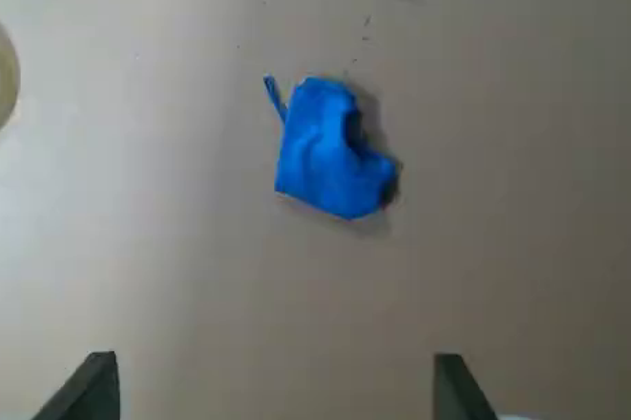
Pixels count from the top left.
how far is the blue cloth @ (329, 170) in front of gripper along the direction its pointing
Approx. 0.427 metres.
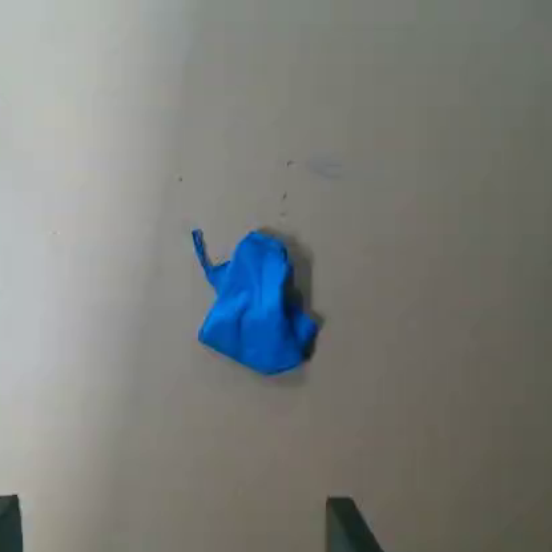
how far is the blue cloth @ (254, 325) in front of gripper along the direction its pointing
Approx. 0.402 metres.
